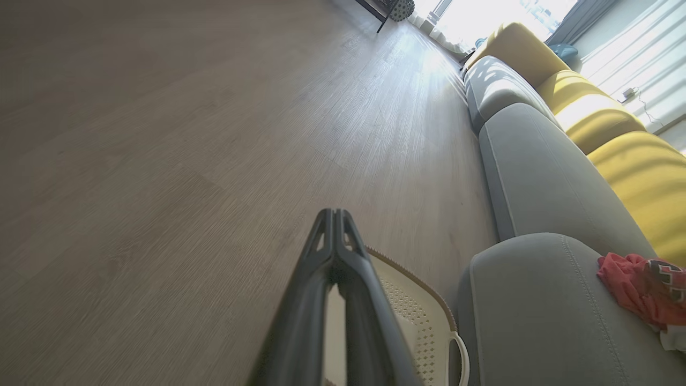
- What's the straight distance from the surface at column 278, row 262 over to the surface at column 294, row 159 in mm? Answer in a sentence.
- The distance is about 317 millimetres.
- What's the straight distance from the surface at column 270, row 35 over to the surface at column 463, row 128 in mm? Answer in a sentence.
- The distance is about 1294 millimetres.
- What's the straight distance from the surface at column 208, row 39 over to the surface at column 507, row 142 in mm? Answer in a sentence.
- The distance is about 1408 millimetres.
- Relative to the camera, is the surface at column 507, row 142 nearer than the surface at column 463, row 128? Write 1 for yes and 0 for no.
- 1
